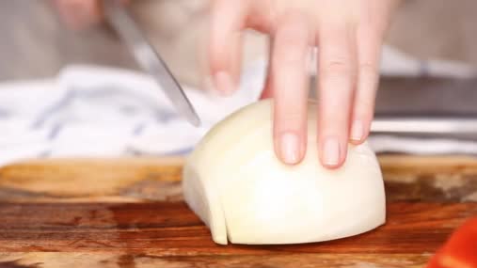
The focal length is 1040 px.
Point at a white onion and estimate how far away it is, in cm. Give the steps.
Position in the image: (277, 186)
Endpoints: (184, 167), (384, 205)
Size in the image = sqrt((384 - 184)**2 + (205 - 167)**2) = 204 px
Actual size ~ 9.0 cm
Distance = focal length * actual size / size in the image = 1040 * 9.0 / 204 = 45.9 cm
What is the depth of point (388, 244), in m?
0.463
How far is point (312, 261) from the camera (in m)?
0.449
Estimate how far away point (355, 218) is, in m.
0.464
